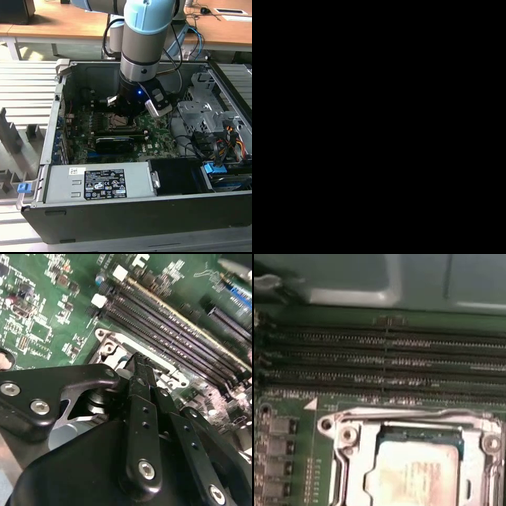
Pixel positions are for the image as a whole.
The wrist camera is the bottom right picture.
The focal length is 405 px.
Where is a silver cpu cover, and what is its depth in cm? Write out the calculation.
Location: (483, 477)
Edges: (331, 484), (503, 491)
Size in the image = sqrt((503 - 331)^2 + (491 - 484)^2) = 172 px
Physical size ≈ 8.3 cm
Depth = focal length * physical size / size in the image = 405 * 8.3 / 172 = 19.5 cm
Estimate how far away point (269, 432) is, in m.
0.197
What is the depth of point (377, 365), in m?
0.204
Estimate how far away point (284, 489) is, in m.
0.194
